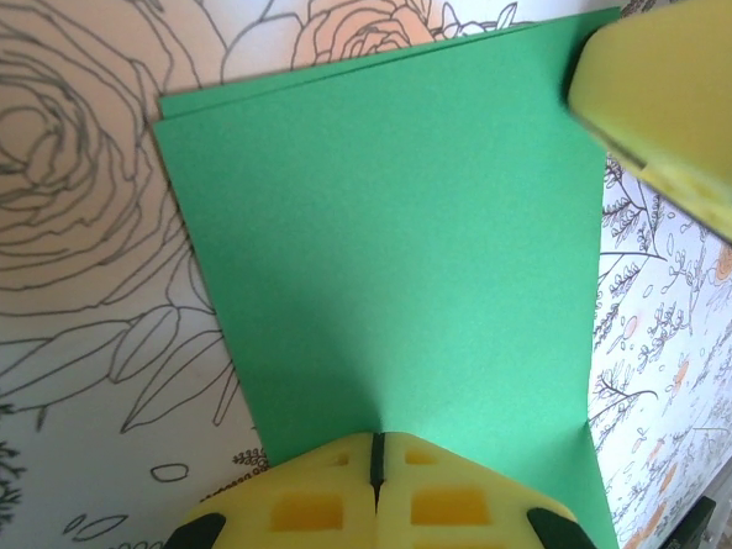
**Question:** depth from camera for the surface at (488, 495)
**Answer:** 6.7 centimeters.

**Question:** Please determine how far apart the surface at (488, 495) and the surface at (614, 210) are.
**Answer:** 9.1 centimeters.

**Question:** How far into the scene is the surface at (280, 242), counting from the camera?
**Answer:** 6.5 centimeters.

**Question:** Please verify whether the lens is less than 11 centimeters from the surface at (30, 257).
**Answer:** Yes.

